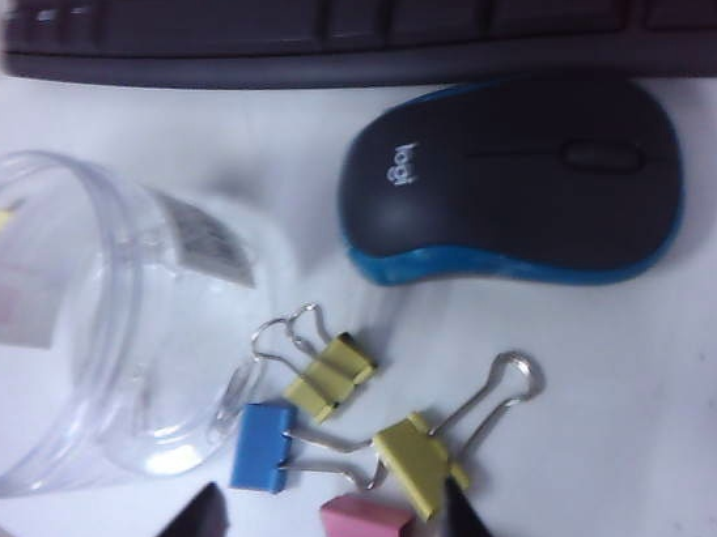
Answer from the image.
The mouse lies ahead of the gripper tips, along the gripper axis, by 7 cm.
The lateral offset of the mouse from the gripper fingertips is 4 cm to the right.
